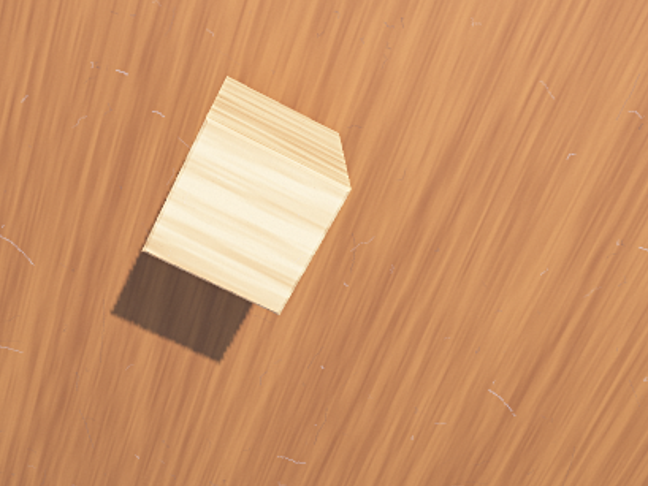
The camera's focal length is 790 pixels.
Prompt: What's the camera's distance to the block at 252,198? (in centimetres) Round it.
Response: 25 centimetres

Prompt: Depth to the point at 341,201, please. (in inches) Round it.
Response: 10 inches

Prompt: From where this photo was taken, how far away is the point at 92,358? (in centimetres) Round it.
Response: 36 centimetres

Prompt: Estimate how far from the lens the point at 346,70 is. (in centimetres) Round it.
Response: 32 centimetres

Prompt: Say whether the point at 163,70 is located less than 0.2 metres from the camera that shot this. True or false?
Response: False

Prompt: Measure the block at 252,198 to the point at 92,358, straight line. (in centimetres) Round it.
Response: 15 centimetres

